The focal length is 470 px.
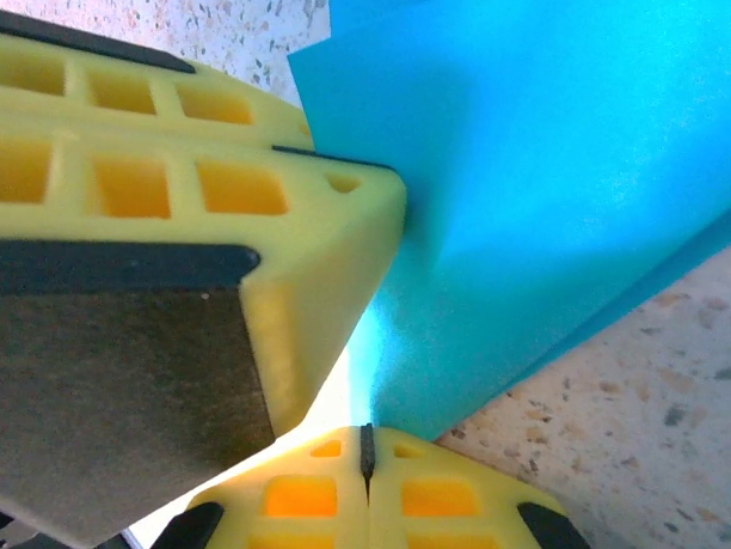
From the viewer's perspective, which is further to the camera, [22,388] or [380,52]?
[380,52]

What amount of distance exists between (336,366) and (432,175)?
0.051 metres

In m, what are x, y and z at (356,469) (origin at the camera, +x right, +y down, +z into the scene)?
(-0.001, 0.030, 0.071)

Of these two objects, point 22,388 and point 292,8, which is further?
point 292,8

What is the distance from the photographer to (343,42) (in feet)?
0.214

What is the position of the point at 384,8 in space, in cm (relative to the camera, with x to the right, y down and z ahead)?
(0.3, -4.2, 7.4)

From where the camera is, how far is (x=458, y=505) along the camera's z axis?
2.77 inches

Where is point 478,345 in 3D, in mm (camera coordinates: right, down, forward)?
(17, 11, 71)

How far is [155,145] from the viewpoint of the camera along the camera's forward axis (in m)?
0.052

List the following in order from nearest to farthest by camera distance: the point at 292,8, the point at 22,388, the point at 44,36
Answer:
1. the point at 22,388
2. the point at 44,36
3. the point at 292,8

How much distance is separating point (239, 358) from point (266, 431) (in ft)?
0.063

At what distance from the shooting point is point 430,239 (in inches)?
2.79

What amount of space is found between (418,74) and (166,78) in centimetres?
3.6

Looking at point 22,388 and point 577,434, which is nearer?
point 22,388

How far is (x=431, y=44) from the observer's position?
62mm

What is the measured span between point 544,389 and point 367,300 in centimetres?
2.9

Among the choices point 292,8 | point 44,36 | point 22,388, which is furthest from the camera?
point 292,8

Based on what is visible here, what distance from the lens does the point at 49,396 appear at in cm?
3.9

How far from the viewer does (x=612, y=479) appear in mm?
64

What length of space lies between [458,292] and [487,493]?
29mm

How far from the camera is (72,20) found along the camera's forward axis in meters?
0.176

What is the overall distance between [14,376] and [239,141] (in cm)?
3.7

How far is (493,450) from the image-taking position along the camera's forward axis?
0.077m
